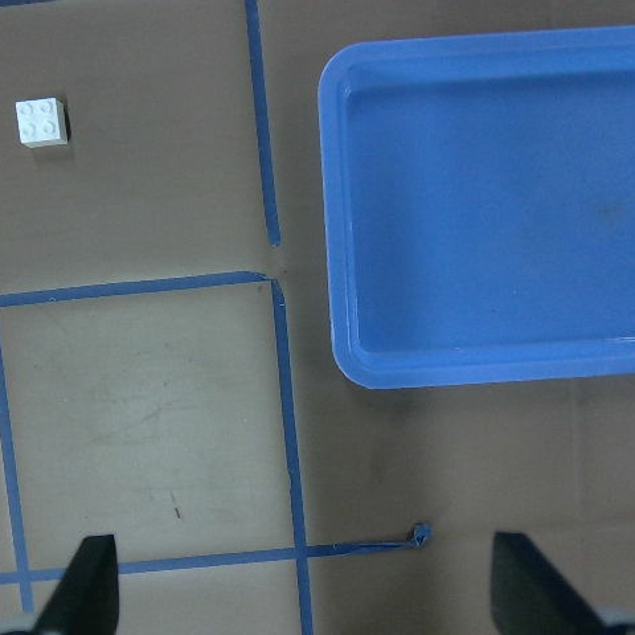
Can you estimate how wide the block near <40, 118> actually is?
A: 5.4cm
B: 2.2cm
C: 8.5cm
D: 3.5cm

D

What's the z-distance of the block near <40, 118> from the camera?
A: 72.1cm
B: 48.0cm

B

